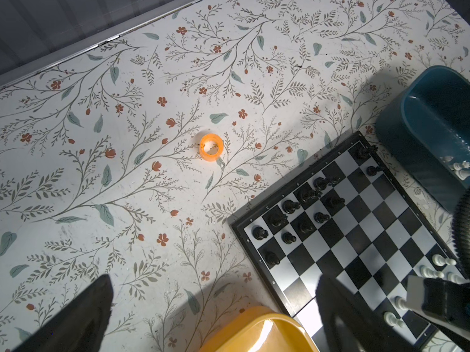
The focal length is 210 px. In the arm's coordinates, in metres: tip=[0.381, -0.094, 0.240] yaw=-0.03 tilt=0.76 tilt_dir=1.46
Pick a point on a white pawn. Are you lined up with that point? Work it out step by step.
White pawn: at (440, 261)
Spot straight below the gripper: (201, 249)
Gap right in the image ≈ 0.367 m
Gap up in the image ≈ -0.020 m
Image right, in the arm's axes = (cos(yaw), sin(yaw)) = (cos(-0.03), sin(-0.03)) = (1.000, -0.030)
Image up, in the arm's axes = (-sin(yaw), cos(yaw)) = (0.030, 1.000)
Move = gap right · image right + gap up · image up = 0.367 · (1.000, -0.030) + (-0.020) · (0.030, 1.000) = (0.366, -0.031) m
Goal = tip + move = (0.381, -0.094) + (0.366, -0.031) = (0.747, -0.125) m
Length of the move = √(0.366² + (-0.031)²) = 0.367 m
Lined up (within 0.02 m)? 0.367 ≥ 0.02, so no
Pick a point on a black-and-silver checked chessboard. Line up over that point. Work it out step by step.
Black-and-silver checked chessboard: at (378, 239)
Spot straight below the gripper: (201, 249)
Gap right in the image ≈ 0.276 m
Gap up in the image ≈ 0.010 m
Image right, in the arm's axes = (cos(yaw), sin(yaw)) = (cos(-0.03), sin(-0.03)) = (1.000, -0.030)
Image up, in the arm's axes = (-sin(yaw), cos(yaw)) = (0.030, 1.000)
Move = gap right · image right + gap up · image up = 0.276 · (1.000, -0.030) + 0.010 · (0.030, 1.000) = (0.276, 0.002) m
Goal = tip + move = (0.381, -0.094) + (0.276, 0.002) = (0.657, -0.092) m
Length of the move = √(0.276² + 0.002²) = 0.276 m
Lined up before the move (within 0.02 m)? 0.276 ≥ 0.02, so no
